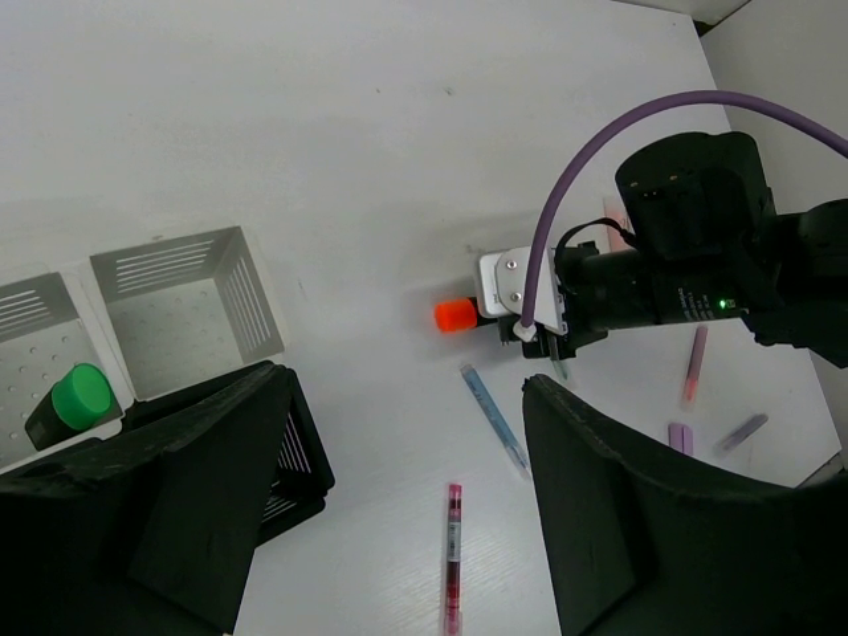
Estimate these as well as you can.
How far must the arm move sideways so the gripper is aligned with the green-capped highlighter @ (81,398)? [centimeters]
Roughly 15.1 centimeters to the left for the green-capped highlighter @ (81,398).
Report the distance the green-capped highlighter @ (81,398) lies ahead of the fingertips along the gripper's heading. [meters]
Roughly 0.040 meters.
